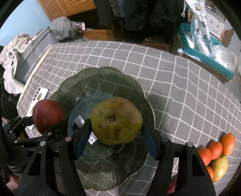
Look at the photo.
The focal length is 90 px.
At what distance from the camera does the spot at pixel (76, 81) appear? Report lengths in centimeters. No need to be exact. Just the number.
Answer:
20
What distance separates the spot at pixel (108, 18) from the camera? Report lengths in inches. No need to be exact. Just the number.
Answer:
15
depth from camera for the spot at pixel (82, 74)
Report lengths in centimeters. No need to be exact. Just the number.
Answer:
20
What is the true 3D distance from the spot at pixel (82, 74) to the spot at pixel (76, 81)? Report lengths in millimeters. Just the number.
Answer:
23
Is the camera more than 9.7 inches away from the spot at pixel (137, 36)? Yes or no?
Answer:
Yes.
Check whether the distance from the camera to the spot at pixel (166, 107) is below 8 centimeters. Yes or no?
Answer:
No.
